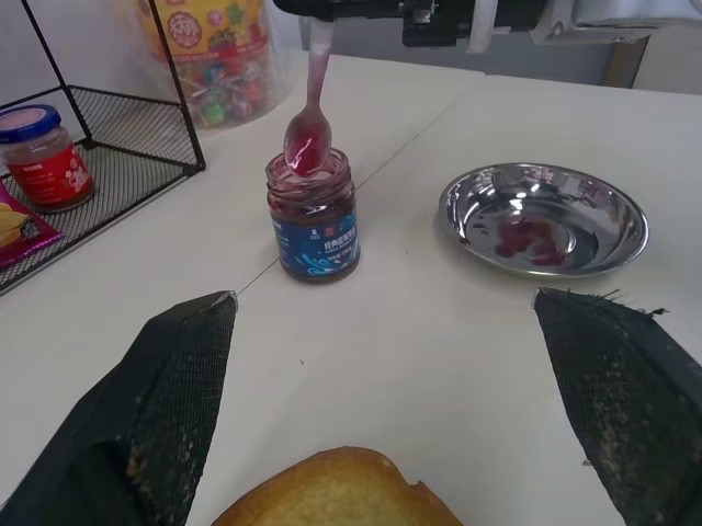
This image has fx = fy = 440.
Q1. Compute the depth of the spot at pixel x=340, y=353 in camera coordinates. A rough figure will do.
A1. 0.26 m.

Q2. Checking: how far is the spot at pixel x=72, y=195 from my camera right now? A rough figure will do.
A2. 0.40 m.

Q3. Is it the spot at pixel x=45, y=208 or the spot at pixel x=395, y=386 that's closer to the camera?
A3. The spot at pixel x=395, y=386.

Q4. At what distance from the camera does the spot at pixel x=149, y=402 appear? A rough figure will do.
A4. 0.06 m.

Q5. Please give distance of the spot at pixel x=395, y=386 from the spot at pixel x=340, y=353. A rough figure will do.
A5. 0.04 m.

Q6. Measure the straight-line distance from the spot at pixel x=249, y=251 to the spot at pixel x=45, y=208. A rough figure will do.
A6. 0.21 m.

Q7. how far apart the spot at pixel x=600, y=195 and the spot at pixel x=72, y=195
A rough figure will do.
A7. 0.45 m.

